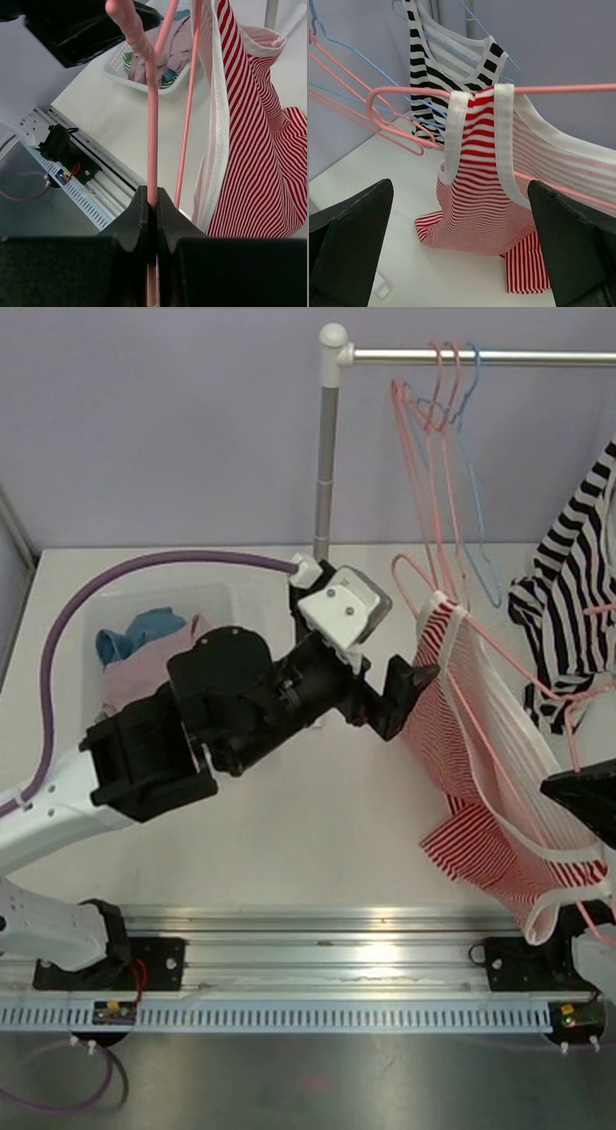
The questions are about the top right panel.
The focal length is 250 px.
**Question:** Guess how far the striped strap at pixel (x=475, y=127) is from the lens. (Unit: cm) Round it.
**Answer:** 16 cm.

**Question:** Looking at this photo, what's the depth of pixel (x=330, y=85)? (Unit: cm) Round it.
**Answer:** 65 cm.

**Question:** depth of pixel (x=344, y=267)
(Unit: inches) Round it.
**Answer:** 4 in.

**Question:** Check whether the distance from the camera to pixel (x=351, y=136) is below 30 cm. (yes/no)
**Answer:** No.

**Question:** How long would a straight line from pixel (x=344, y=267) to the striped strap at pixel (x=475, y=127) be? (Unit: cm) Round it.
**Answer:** 10 cm.

